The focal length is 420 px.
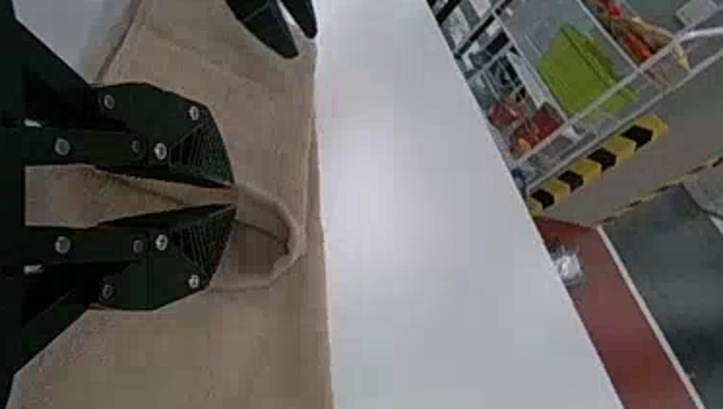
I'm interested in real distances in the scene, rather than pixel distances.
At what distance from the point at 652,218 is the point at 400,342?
4563 millimetres

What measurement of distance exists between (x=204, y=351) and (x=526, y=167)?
1713 millimetres

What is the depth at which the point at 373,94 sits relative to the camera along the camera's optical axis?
1.698 ft

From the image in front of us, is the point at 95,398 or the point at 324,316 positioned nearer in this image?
the point at 95,398

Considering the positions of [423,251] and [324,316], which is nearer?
[324,316]

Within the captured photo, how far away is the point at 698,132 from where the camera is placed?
203.3 cm

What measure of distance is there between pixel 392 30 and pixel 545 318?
47.6 cm

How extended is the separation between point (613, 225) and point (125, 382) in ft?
12.244

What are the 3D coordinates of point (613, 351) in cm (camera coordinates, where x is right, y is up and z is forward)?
(140.1, -82.0, 229.3)

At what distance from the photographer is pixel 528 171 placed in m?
1.764

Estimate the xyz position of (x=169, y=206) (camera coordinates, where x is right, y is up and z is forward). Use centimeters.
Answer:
(-12.7, -0.1, 28.4)

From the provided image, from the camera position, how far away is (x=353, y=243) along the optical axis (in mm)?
364

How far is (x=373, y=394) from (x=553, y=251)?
6.830 ft

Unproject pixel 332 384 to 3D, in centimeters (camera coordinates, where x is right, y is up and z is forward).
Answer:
(-1.9, -12.0, 28.2)

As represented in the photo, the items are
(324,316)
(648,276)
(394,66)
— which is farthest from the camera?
(648,276)

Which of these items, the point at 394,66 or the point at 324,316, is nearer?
the point at 324,316

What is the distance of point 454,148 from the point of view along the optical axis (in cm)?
56.3

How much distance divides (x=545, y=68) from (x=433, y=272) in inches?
61.97

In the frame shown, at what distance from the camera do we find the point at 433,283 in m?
0.391

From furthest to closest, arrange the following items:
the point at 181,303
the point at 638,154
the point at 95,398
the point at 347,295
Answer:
1. the point at 638,154
2. the point at 347,295
3. the point at 181,303
4. the point at 95,398

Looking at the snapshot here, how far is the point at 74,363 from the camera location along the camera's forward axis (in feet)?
0.702

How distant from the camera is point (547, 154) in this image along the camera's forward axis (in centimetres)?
171.3

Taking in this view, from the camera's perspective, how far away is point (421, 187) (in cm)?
46.8
